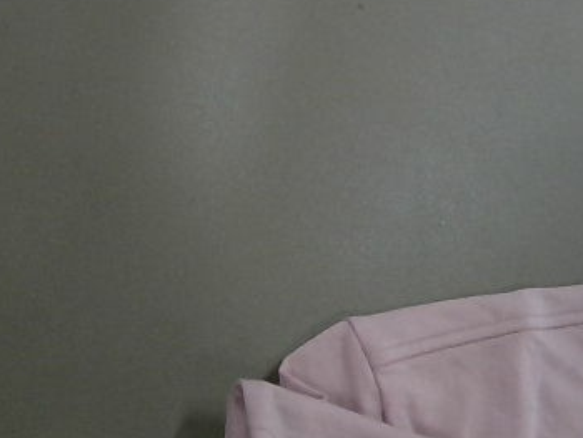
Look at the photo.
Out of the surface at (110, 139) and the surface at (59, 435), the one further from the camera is the surface at (110, 139).
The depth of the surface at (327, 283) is 0.251 m.
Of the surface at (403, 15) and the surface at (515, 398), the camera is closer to the surface at (515, 398).
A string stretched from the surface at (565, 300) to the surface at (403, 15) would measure 0.129 m.
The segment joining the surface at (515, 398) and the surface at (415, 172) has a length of 0.086 m.
